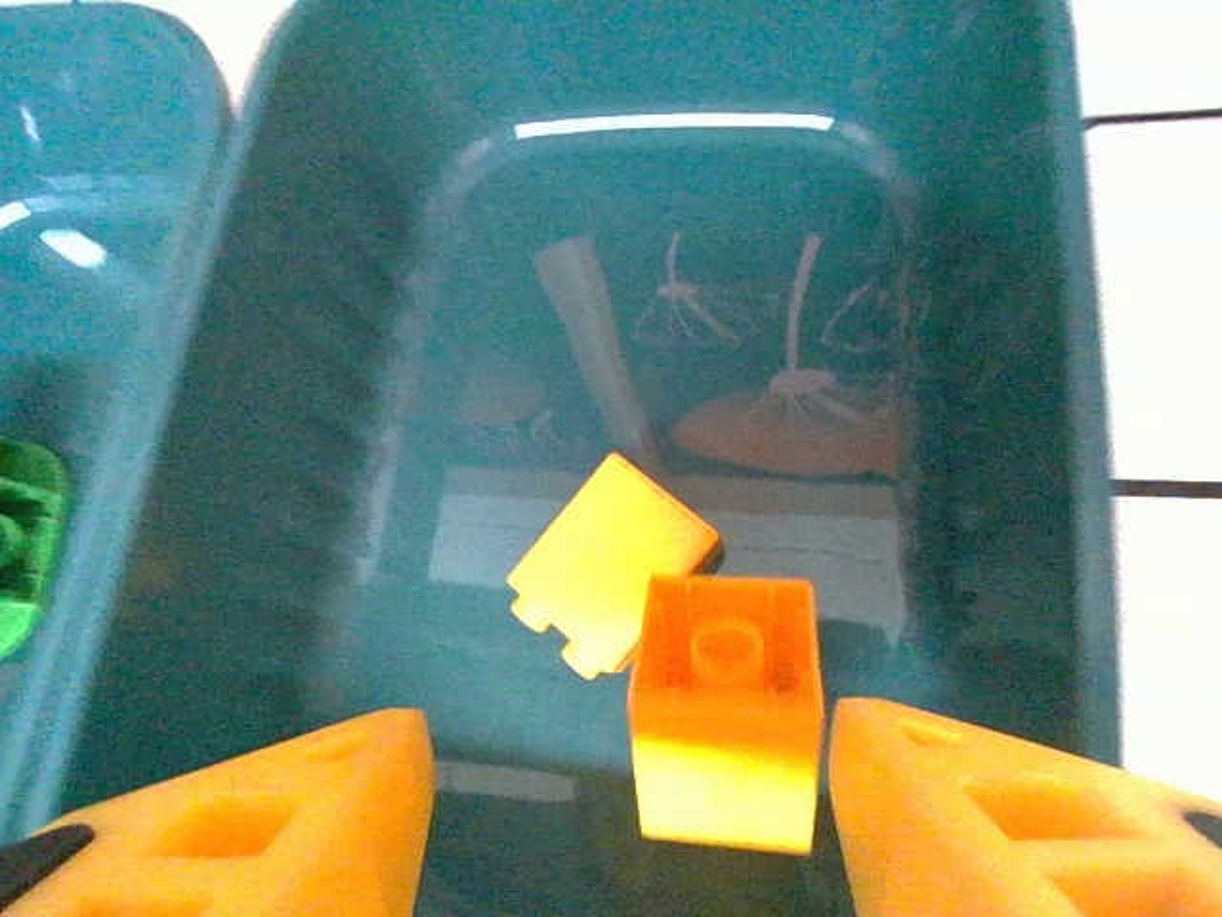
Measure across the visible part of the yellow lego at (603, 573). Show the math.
Real size ≈ 3.9 cm
Endpoints: (558, 631), (669, 493)
Apparent size = √((669 − 558)² + (631 − 493)²) = 177 px
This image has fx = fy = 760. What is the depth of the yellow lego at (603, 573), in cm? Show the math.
Distance from the camera = focal length × real size ÷ apparent size = 760 × 3.9 ÷ 177 = 16.7 cm
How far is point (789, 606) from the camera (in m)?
0.129
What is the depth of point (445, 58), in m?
0.201
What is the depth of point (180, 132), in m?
0.208
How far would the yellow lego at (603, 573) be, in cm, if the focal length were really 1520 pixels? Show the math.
Distance from the camera = focal length × real size ÷ apparent size = 1520 × 3.9 ÷ 177 = 33.5 cm
